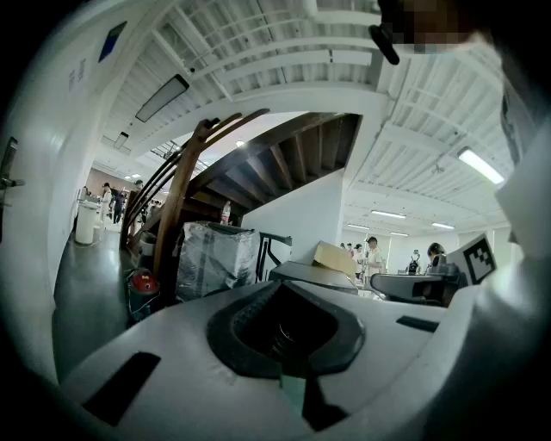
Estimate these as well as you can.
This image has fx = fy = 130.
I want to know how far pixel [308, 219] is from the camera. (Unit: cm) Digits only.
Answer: 221.5
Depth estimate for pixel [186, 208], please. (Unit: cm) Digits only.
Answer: 155.6
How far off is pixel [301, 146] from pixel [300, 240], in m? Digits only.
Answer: 1.460
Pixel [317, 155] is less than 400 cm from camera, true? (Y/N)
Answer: Y
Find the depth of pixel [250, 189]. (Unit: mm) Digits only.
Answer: 1828
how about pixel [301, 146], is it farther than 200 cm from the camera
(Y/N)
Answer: N
